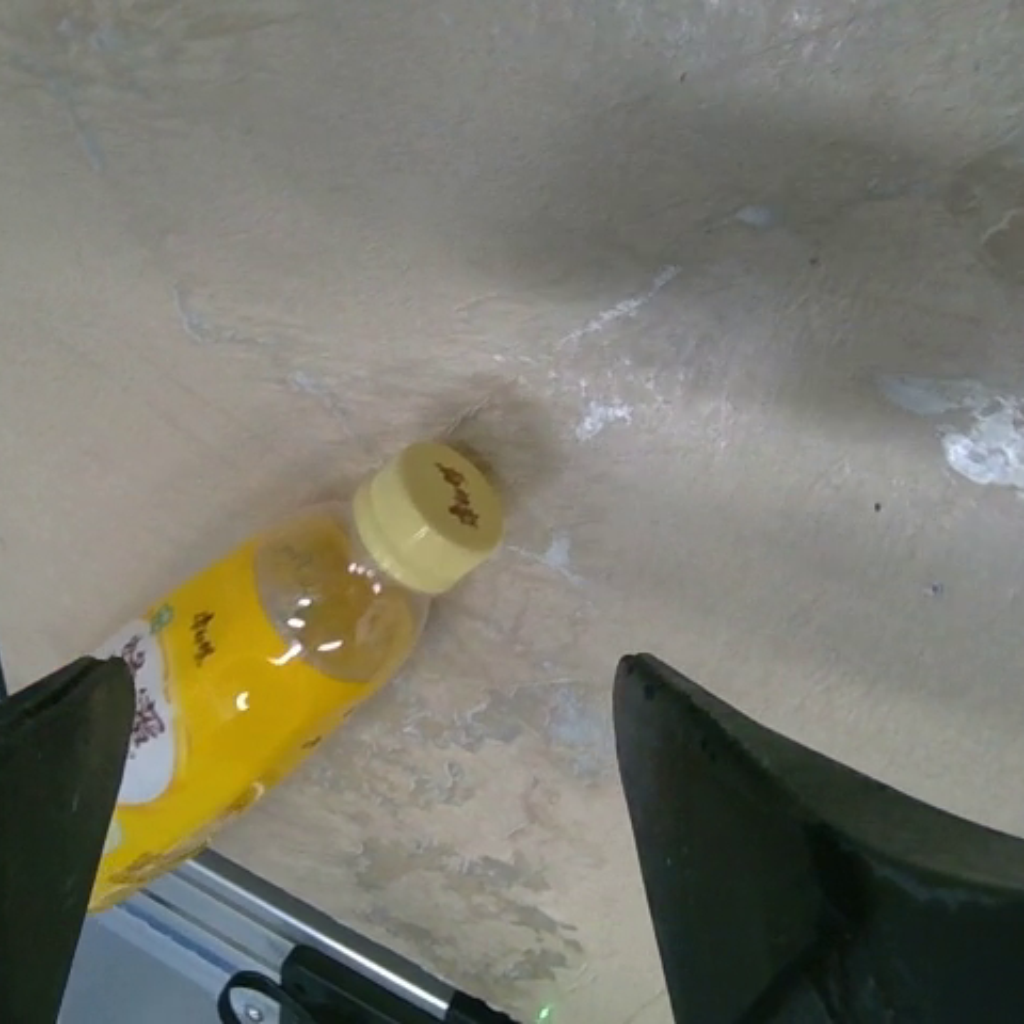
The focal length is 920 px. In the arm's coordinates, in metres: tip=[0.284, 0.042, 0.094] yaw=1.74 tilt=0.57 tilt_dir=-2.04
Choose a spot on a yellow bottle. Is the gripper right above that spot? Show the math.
Yellow bottle: pixel (274, 641)
Where the gripper would land: (543, 473)
Offset right in the image ≈ -0.047 m
Offset up in the image ≈ -0.035 m
Image right, in the arm's axes = (cos(yaw), sin(yaw)) = (cos(1.74), sin(1.74)) = (-0.168, 0.986)
Image up, in the arm's axes = (-sin(yaw), cos(yaw)) = (-0.986, -0.168)
Move = offset right × image right + offset up × image up = -0.047 × (-0.168, 0.986) + (-0.035) × (-0.986, -0.168) = (0.042, -0.040) m
Target = tip + move = (0.284, 0.042) + (0.042, -0.040) = (0.326, 0.002) m
Length of the move = √(0.042² + (-0.040)²) = 0.058 m
Lined up (within 0.02 m)? 0.058 ≥ 0.02, so no
